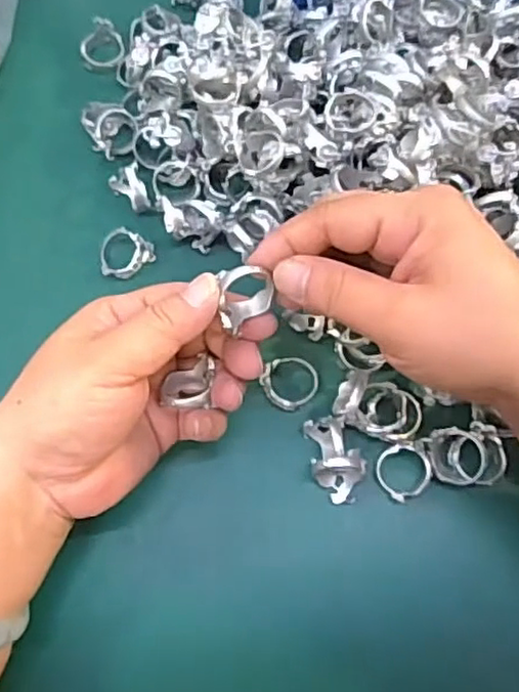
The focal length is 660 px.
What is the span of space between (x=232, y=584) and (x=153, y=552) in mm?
39

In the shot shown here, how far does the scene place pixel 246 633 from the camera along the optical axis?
0.298m

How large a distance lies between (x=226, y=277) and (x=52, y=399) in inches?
3.14

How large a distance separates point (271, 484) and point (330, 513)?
1.18 inches

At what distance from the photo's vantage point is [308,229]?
248 mm

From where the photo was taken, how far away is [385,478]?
12.36 inches

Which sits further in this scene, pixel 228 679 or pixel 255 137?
pixel 255 137

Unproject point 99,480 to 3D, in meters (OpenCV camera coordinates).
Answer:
(-0.063, 0.053, 0.259)

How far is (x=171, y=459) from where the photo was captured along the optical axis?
31.7cm

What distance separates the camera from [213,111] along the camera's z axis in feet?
1.130

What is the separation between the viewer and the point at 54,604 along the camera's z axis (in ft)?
0.961

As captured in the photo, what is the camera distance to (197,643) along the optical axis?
0.296 m

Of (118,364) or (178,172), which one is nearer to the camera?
(118,364)

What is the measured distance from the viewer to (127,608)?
0.979 ft

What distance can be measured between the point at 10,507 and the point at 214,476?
102 mm

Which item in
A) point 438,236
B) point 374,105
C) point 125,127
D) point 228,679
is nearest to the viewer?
point 438,236

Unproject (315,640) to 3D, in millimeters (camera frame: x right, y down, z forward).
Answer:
(25, 131, 299)

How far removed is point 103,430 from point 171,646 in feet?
0.386

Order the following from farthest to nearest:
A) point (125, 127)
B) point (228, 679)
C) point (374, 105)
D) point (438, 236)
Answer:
point (125, 127), point (374, 105), point (228, 679), point (438, 236)

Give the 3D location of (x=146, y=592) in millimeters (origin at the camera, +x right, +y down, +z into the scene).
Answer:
(-52, 112, 301)

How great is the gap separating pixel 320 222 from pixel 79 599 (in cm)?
19.7

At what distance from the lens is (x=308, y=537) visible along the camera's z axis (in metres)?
0.309

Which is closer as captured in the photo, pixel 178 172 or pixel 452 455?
pixel 452 455
